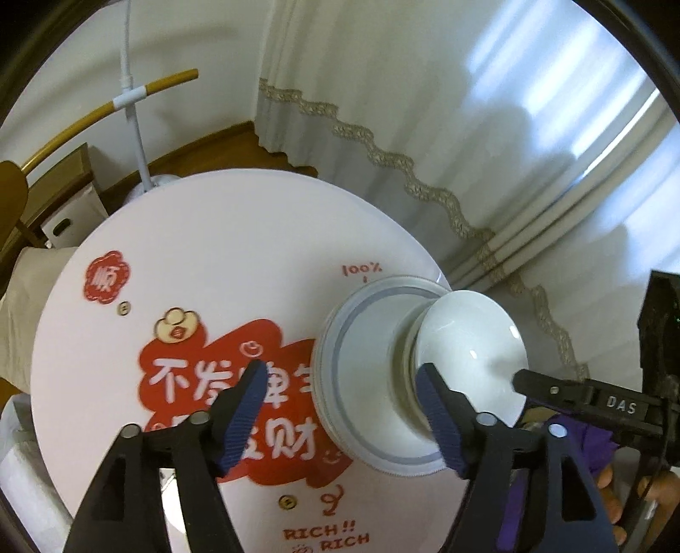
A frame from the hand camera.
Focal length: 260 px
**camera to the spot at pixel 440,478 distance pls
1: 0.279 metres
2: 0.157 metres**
1

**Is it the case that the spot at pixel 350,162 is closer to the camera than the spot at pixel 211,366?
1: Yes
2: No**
2

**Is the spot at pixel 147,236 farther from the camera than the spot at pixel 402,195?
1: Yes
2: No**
2

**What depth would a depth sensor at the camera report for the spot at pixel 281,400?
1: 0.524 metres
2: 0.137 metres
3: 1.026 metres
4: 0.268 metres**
4

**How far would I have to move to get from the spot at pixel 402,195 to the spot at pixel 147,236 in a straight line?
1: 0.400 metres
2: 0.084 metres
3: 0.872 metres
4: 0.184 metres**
3

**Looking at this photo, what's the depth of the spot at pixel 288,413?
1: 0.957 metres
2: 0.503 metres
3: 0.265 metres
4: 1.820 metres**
3

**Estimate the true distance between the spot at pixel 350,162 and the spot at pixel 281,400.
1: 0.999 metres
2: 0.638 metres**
1

